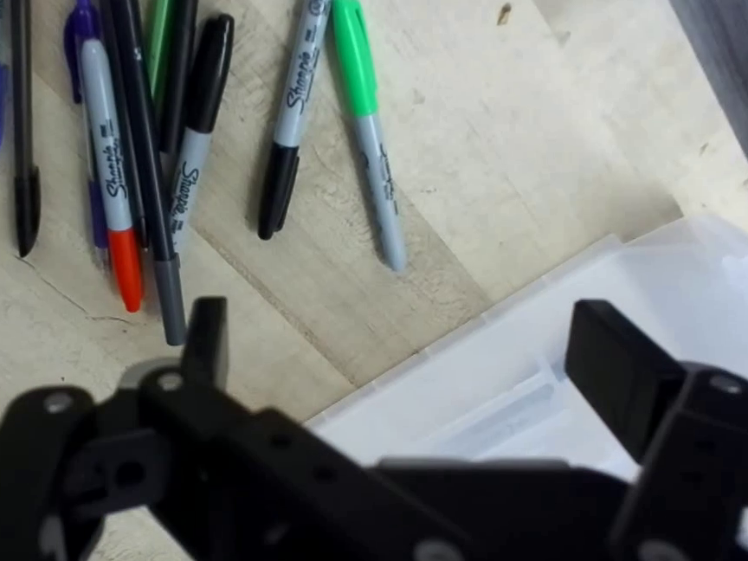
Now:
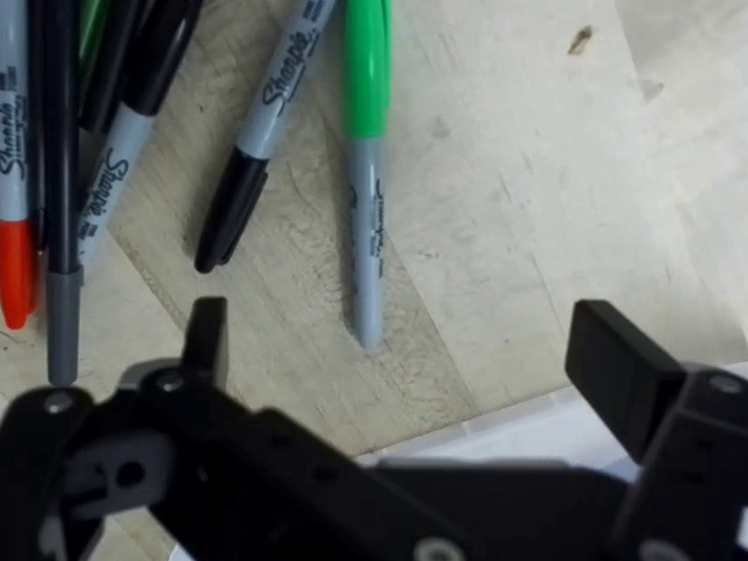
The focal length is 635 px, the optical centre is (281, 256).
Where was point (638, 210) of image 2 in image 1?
[574, 125]
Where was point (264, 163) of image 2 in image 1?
[296, 149]
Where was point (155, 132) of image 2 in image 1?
[212, 144]
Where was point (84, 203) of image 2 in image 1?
[171, 206]
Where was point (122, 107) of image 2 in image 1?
[188, 131]
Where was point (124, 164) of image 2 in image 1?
[195, 172]
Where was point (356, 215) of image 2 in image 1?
[369, 172]
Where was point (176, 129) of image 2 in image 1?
[226, 138]
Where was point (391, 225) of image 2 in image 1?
[397, 174]
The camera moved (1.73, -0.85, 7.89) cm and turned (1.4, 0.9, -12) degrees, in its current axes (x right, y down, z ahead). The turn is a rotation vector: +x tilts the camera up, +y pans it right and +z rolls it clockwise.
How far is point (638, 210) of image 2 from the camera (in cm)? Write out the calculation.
Match in image 1: (574, 125)
Lens distortion: small
With the camera's turn undone = (574, 125) rotated by (-1.4, -0.9, 12) degrees = (580, 204)
Shift in x = 580 - 638 = -58 px
Pixels from centre = 580 - 281 = 299 px
Depth = (focal length · move right - pixels from centre · move ahead) / shift = (635 · 1.73 - 299 · 7.89) / (-58) = (1098.55 - 2359.11) / (-58) = -1260.56 / (-58) = 21.7 cm
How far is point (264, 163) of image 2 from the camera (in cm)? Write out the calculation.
Match in image 1: (296, 149)
Lens distortion: small
With the camera's turn undone = (296, 149) rotated by (-1.4, -0.9, 12) degrees = (306, 169)
Shift in x = 306 - 264 = 42 px
Pixels from centre = 306 - 281 = 25 px
Depth = (focal length · move right - pixels from centre · move ahead) / shift = (635 · 1.73 - 25 · 7.89) / 42 = (1098.55 - 197.25) / 42 = 901.3 / 42 = 21.5 cm
